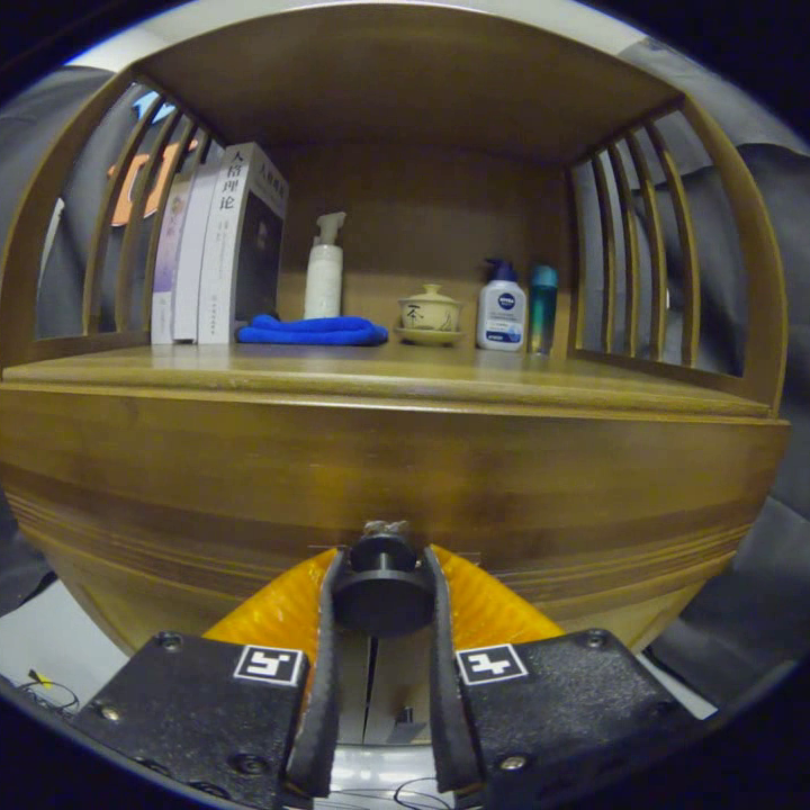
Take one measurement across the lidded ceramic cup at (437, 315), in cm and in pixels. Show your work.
Actual span ≈ 7.0 cm
Endpoints: (399, 315), (460, 315)
Span in pixels = 460 - 399 = 61 px
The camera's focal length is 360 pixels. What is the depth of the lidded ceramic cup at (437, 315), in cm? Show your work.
Distance from the camera = focal length * actual span / span in pixels = 360 * 7.0 / 61 = 41.3 cm
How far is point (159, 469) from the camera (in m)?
0.141
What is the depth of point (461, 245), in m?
0.436
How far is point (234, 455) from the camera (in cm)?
14.0
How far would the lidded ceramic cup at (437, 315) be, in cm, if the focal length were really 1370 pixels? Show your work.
Distance from the camera = focal length * actual span / span in pixels = 1370 * 7.0 / 61 = 157.2 cm
